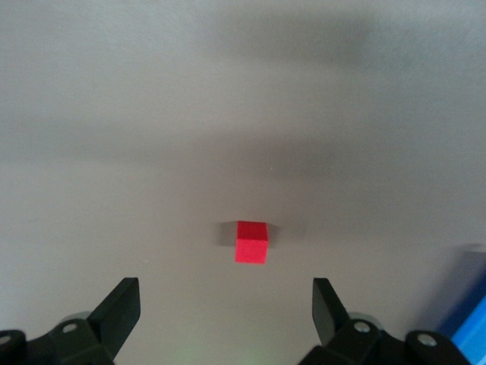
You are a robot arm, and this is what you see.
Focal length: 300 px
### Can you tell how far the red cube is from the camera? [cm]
Its depth is about 33.6 cm.

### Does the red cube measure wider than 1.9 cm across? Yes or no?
Yes.

